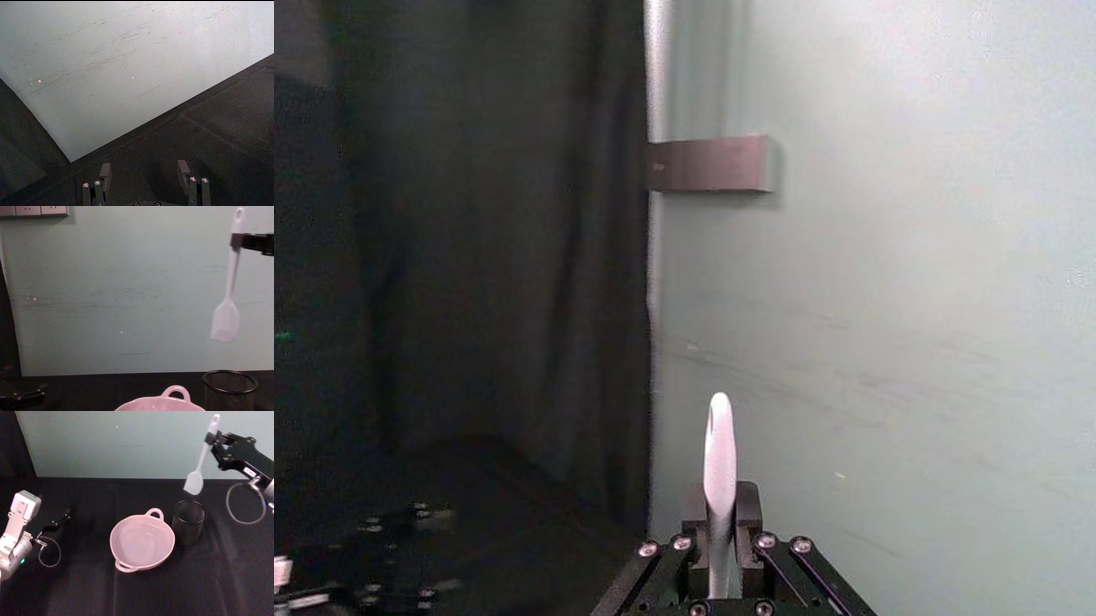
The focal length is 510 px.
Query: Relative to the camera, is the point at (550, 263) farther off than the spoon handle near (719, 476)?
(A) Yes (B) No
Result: A
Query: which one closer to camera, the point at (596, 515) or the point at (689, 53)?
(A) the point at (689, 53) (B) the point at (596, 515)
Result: B
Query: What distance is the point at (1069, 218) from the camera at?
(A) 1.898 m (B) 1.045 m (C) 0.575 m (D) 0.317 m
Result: C
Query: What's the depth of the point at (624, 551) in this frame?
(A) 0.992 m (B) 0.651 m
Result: B
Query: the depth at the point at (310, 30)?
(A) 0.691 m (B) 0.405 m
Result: A
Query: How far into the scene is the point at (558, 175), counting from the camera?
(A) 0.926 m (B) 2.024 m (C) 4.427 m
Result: A
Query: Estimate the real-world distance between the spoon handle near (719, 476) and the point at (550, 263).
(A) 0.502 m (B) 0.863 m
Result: B
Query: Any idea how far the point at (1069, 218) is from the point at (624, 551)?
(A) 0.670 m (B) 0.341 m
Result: A
